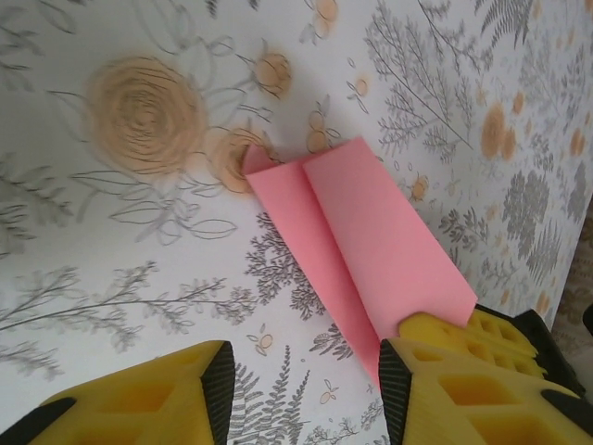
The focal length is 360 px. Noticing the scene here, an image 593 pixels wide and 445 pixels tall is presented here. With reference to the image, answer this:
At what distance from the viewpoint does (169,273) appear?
0.140 meters

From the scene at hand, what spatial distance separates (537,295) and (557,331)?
0.605ft

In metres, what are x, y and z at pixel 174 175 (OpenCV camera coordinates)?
(-0.047, -0.018, 0.134)

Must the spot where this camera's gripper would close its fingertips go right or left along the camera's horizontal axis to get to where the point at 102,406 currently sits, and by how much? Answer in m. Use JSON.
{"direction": "left", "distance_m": 0.036}

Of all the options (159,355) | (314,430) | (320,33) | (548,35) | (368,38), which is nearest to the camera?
(159,355)

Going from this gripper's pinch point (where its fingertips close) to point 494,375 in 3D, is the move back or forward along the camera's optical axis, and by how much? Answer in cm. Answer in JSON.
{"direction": "back", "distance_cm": 2.5}

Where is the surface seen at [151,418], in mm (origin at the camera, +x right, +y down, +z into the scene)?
(-24, 31, 57)

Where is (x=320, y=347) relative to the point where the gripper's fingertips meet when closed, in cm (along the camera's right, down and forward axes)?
(1.0, 3.8, 11.7)

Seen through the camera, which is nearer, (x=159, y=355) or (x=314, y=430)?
(x=159, y=355)

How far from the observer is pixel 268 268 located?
0.567 feet

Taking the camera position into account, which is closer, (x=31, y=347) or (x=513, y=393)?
(x=513, y=393)

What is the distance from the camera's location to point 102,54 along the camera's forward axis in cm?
11.1

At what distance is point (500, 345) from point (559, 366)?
1.57 inches

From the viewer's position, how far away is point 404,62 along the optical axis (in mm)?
211

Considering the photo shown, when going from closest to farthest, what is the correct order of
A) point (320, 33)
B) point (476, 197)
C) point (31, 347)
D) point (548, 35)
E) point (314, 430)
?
1. point (31, 347)
2. point (320, 33)
3. point (314, 430)
4. point (476, 197)
5. point (548, 35)

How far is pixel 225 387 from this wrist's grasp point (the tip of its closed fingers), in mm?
22

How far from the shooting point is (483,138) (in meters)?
0.301

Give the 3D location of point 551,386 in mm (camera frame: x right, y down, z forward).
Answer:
(46, 30, 65)

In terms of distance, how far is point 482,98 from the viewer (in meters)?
0.286

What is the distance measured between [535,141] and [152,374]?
443 millimetres

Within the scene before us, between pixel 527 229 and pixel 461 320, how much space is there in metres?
0.335

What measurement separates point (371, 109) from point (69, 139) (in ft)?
0.483

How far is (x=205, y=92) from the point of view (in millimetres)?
136

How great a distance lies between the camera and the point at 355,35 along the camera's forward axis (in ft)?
0.592

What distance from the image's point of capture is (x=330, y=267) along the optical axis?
186 mm

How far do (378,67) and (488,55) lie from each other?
0.460 ft

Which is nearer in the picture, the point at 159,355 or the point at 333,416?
the point at 159,355
